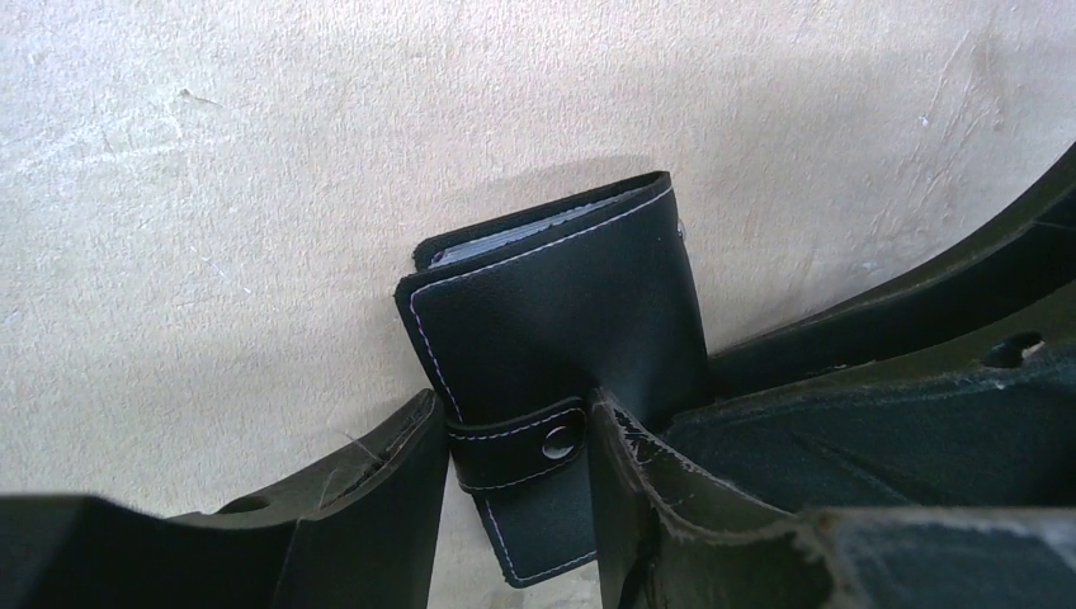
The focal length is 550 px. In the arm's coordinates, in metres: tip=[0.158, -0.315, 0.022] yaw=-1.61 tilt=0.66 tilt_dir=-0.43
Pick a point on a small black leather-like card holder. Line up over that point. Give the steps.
Small black leather-like card holder: pixel (547, 303)
Spot straight below the gripper: (517, 401)
Error right in the picture ≈ 0.006 m
Error up in the picture ≈ 0.029 m
Picture right, in the arm's axes = (cos(yaw), sin(yaw)) = (cos(-1.61), sin(-1.61)) = (-0.039, -0.999)
Picture up, in the arm's axes = (-sin(yaw), cos(yaw)) = (0.999, -0.039)
Move = error right × picture right + error up × picture up = 0.006 × (-0.039, -0.999) + 0.029 × (0.999, -0.039) = (0.029, -0.007) m
New position = tip + move = (0.158, -0.315) + (0.029, -0.007) = (0.187, -0.322) m
Length of the move = √(0.029² + (-0.007)²) = 0.030 m
Lined up already (within 0.02 m)? 0.030 ≥ 0.02, so no
